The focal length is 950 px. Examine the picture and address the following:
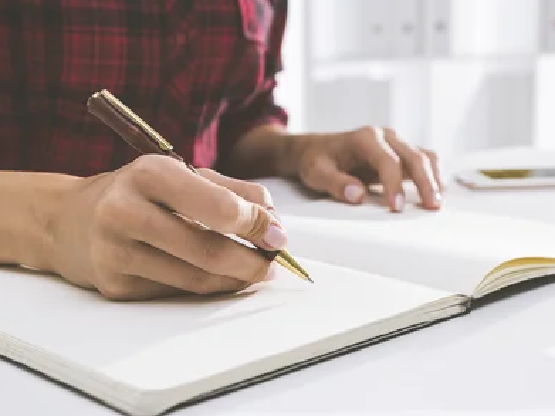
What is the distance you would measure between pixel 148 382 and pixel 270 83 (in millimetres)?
913

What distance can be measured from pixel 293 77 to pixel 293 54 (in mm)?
66

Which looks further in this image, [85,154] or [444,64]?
[444,64]

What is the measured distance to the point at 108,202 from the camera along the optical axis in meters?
0.59

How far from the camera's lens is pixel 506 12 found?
290cm

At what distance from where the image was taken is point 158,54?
3.38ft

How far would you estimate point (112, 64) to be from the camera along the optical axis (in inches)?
39.6

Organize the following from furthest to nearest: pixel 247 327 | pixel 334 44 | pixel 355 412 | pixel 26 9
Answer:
pixel 334 44 > pixel 26 9 > pixel 247 327 > pixel 355 412

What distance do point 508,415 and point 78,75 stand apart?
669mm

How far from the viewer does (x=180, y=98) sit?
1.08 m

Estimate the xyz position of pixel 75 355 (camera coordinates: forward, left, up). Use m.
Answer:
(0.49, 0.10, -0.08)

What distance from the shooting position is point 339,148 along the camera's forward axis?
1056 mm

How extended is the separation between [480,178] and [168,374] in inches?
27.3

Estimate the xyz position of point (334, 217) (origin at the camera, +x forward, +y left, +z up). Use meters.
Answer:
(0.89, -0.05, -0.01)

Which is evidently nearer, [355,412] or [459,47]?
[355,412]

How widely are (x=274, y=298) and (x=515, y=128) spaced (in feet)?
8.15

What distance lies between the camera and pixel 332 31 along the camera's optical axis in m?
2.73

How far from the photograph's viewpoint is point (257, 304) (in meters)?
0.59

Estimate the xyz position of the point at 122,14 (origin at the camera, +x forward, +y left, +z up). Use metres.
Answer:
(1.00, 0.16, 0.20)

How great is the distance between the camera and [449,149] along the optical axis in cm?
289

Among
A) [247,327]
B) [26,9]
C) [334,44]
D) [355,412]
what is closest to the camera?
[355,412]

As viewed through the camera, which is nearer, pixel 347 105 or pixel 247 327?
pixel 247 327
